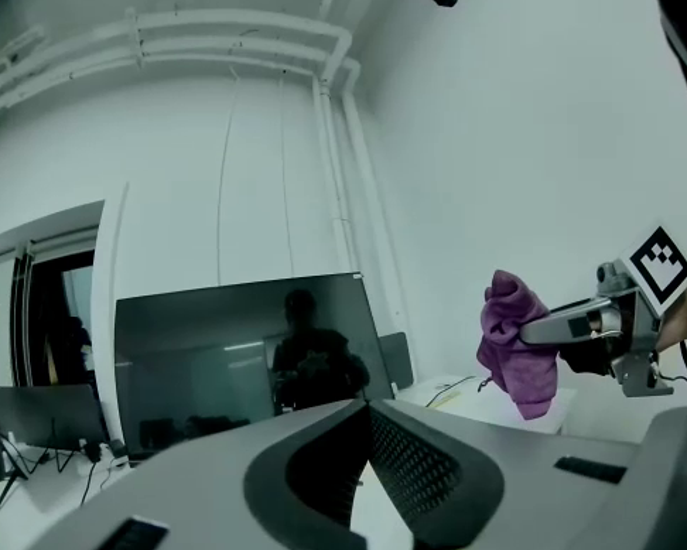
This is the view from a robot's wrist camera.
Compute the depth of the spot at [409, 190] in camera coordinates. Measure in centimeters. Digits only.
114

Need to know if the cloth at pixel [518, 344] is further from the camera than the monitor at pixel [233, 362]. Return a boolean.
false

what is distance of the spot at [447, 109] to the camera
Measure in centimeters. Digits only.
88

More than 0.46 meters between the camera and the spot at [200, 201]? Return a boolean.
true

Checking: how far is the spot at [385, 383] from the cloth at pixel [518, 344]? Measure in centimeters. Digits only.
36

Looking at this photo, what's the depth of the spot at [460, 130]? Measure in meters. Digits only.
0.83

